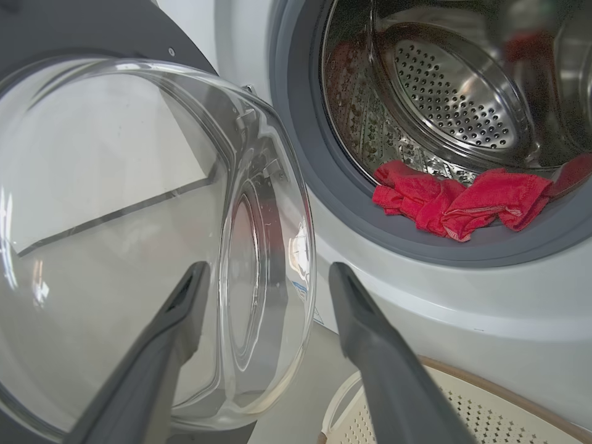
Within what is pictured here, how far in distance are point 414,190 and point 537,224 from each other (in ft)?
0.474

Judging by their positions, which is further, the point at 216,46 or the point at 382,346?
the point at 216,46

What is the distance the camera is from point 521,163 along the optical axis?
0.588 m

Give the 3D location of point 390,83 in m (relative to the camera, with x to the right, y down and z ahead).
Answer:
(0.189, -0.280, 0.661)

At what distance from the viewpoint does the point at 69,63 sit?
0.172 m

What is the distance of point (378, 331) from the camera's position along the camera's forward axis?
7.3 cm

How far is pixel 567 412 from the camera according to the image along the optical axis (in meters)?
0.331

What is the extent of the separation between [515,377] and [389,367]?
394mm

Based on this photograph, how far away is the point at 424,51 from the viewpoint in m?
0.586

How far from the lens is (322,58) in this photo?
38.5 cm

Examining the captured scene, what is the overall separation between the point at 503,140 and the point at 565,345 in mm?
410

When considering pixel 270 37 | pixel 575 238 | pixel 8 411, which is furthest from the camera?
pixel 270 37

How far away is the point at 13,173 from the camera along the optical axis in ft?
0.434

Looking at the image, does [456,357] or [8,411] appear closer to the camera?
[8,411]

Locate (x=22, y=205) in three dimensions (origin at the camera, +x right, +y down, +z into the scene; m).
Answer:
(-0.135, -0.009, 0.133)

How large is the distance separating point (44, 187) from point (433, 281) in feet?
1.269

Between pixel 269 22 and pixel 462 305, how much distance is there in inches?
14.60

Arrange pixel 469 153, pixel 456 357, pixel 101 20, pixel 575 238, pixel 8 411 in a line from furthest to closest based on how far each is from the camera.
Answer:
pixel 469 153 > pixel 456 357 > pixel 575 238 > pixel 101 20 > pixel 8 411

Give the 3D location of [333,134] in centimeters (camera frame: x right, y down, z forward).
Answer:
(5.1, -12.2, 44.2)

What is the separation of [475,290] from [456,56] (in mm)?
419

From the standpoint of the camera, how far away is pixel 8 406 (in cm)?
11.7

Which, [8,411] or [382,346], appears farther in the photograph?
[8,411]

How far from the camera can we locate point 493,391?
0.379m
